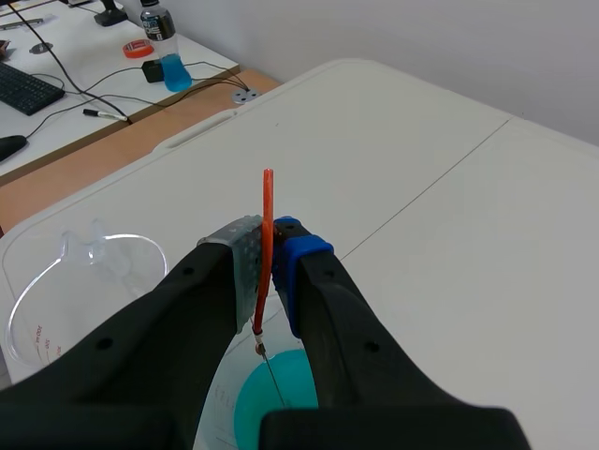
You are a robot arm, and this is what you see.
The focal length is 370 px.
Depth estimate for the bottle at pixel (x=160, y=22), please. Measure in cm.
It's 82.7 centimeters away.

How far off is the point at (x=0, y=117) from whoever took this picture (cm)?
Depth: 93.3 centimeters.

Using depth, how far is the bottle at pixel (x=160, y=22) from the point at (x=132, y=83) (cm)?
I'd say 23.0 centimeters.

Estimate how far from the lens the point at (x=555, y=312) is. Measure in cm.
The camera is 27.7 centimeters from the point at (x=555, y=312).

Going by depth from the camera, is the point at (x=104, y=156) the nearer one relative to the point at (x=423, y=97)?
No.

